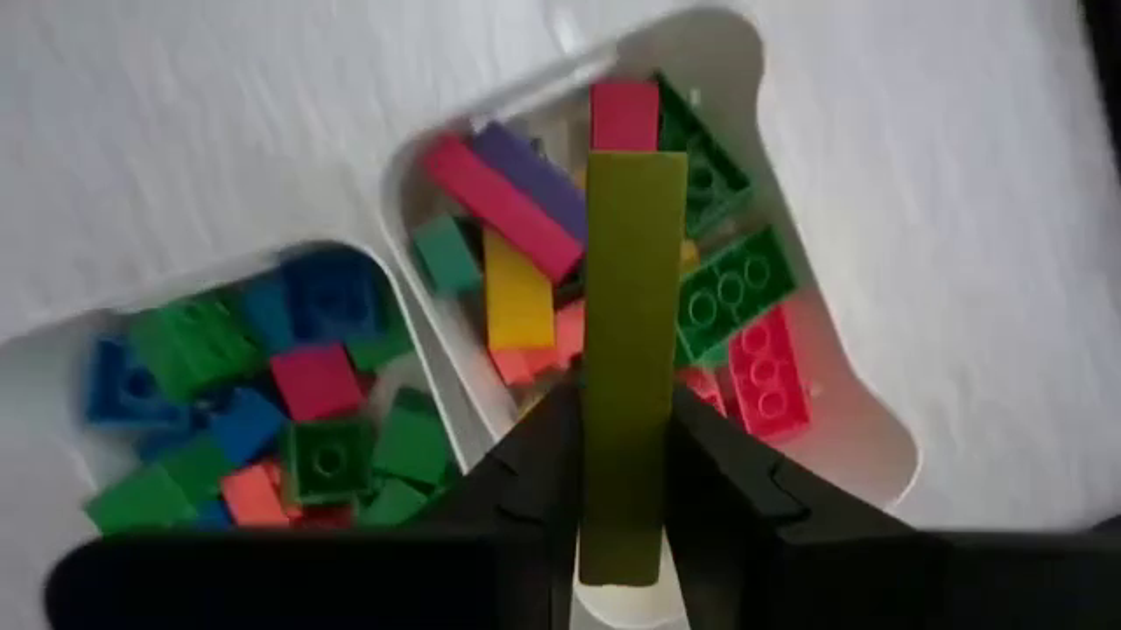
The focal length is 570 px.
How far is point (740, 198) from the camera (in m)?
0.22
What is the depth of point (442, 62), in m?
0.25
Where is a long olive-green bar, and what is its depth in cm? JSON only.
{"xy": [629, 350], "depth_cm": 8.9}
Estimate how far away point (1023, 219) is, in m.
0.29
